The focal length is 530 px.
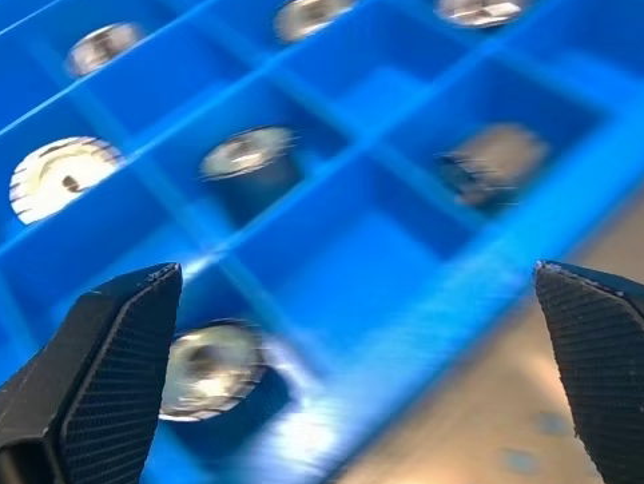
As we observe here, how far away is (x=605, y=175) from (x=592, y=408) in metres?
0.061

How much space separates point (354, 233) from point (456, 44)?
72 mm

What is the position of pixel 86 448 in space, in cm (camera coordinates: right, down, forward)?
(-2.8, 2.5, 6.3)

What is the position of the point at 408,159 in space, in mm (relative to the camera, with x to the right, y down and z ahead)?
(27, -26, 170)

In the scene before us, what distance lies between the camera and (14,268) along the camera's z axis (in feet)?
0.510

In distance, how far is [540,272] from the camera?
0.106 metres

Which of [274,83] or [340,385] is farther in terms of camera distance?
[274,83]

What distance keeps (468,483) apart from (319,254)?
0.078 metres

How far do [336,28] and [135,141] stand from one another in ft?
0.288

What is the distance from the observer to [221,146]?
0.178m

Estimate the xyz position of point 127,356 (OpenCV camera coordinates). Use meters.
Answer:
(-0.028, 0.016, 0.076)

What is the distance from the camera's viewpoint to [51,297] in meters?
0.172

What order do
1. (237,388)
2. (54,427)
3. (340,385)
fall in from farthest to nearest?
(237,388)
(340,385)
(54,427)

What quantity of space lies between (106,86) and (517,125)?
144 millimetres

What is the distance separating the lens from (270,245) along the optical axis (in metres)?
0.156

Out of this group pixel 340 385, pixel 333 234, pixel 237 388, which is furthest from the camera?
pixel 333 234

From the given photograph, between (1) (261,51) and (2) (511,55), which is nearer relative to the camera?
(2) (511,55)

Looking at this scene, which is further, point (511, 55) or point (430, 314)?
point (511, 55)

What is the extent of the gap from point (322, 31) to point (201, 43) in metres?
0.050

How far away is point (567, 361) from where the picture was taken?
96mm

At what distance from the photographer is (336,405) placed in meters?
0.106

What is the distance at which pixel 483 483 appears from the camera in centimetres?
13.9

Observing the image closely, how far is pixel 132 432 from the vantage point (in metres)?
0.077
